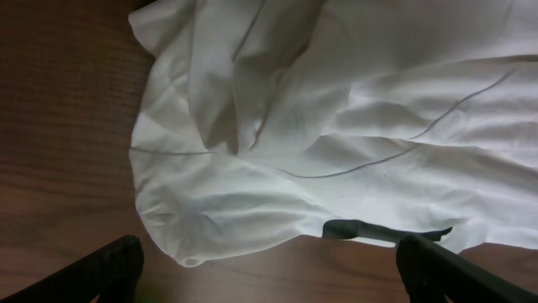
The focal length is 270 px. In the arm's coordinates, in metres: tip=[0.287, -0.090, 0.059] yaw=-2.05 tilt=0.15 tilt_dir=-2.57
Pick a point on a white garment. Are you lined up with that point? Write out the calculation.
White garment: pixel (287, 122)
Where the gripper would land: (259, 189)
Error right in the image ≈ 0.005 m
Error up in the image ≈ 0.047 m
Image right, in the arm's axes = (cos(yaw), sin(yaw)) = (cos(-2.05), sin(-2.05)) = (-0.461, -0.887)
Image up, in the arm's axes = (-sin(yaw), cos(yaw)) = (0.887, -0.461)
Move = error right * image right + error up * image up = 0.005 * (-0.461, -0.887) + 0.047 * (0.887, -0.461) = (0.039, -0.026) m
New position = tip + move = (0.287, -0.090) + (0.039, -0.026) = (0.326, -0.116) m
Distance to move = sqrt(0.039^2 + (-0.026)^2) = 0.047 m
Lined up (within 0.02 m)? 0.047 >= 0.02, so no
